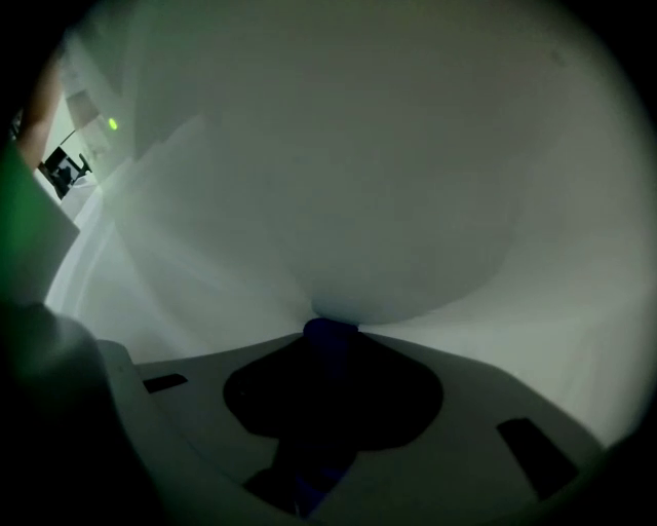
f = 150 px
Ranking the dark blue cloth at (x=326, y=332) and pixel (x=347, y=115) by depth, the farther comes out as the dark blue cloth at (x=326, y=332).
